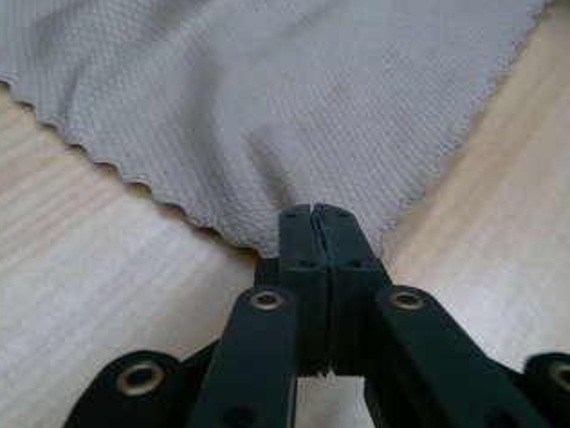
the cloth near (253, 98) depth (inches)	6.0
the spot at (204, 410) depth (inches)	1.9
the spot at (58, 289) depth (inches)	4.4
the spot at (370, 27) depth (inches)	7.2
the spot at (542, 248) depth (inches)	5.6
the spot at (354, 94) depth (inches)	6.4
